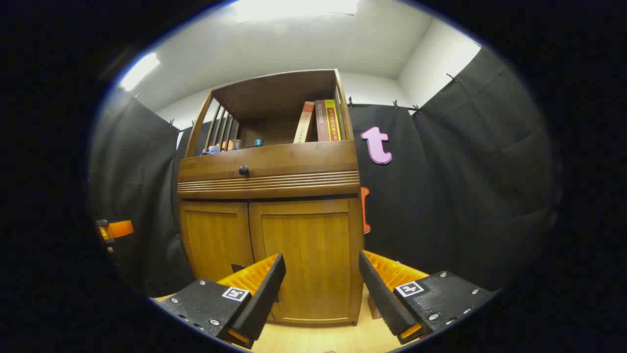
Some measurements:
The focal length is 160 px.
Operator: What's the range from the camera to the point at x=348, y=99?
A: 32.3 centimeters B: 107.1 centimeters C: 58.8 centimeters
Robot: B: 107.1 centimeters
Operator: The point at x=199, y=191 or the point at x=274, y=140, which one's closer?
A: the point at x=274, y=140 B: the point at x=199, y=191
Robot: B: the point at x=199, y=191
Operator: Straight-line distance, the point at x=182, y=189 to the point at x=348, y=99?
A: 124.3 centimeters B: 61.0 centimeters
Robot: A: 124.3 centimeters
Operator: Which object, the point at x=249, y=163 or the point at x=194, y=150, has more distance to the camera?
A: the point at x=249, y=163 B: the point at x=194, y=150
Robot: B: the point at x=194, y=150
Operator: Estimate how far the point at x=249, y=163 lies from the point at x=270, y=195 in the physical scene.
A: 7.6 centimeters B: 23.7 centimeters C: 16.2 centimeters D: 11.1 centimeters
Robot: D: 11.1 centimeters
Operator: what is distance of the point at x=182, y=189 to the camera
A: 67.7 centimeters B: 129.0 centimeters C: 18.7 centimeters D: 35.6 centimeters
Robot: D: 35.6 centimeters
